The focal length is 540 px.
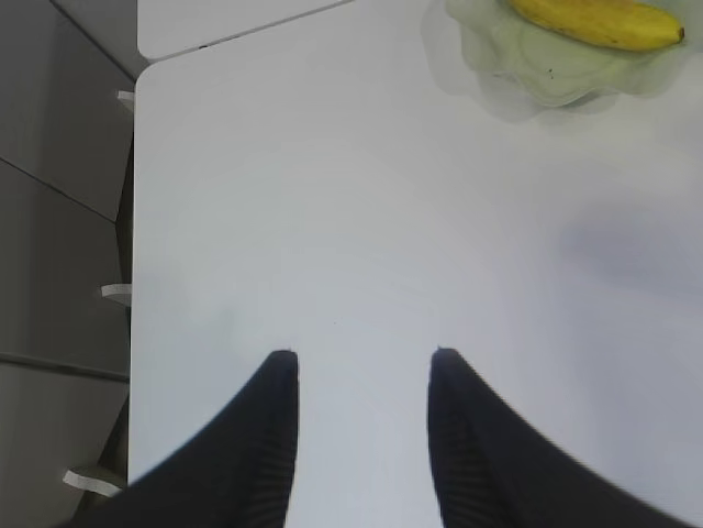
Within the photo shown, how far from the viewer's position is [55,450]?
109.3 cm

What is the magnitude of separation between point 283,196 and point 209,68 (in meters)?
0.20

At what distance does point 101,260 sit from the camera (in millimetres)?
1318

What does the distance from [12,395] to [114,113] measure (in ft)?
2.57

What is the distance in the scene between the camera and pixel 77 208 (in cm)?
127.7

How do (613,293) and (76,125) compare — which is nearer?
(613,293)

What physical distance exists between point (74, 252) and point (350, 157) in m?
0.95

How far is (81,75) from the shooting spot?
1.34 m

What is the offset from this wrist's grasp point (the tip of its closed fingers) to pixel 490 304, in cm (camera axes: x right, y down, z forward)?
(11.1, 1.6, 32.2)

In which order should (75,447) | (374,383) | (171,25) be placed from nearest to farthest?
(374,383) → (171,25) → (75,447)

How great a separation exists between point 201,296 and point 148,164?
173mm

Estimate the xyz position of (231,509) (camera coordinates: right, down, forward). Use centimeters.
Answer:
(-1.4, 3.1, 6.4)

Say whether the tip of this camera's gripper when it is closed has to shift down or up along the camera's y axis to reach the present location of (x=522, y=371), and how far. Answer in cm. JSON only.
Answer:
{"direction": "down", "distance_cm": 6.5}

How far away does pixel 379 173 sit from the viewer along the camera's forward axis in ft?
1.68

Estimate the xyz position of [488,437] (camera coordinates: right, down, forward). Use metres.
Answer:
(0.021, 0.029, 0.083)

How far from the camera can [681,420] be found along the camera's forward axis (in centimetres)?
38.1

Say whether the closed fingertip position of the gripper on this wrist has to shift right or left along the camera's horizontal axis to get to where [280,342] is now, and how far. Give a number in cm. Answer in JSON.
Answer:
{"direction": "left", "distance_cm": 6.5}

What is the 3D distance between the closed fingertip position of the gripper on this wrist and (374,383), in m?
0.34

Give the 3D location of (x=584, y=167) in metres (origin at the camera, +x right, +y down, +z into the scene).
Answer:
(0.198, -0.066, 0.462)

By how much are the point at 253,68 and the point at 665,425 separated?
0.51 metres

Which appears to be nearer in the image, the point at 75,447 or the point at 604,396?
the point at 604,396

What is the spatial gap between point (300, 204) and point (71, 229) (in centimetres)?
93.2

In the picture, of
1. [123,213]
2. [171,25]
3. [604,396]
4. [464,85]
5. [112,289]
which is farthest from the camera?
[123,213]

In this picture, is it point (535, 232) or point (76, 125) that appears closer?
point (535, 232)

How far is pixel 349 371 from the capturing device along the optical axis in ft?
1.49

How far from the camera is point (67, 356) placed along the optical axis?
1.13 metres

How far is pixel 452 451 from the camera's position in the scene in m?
0.10
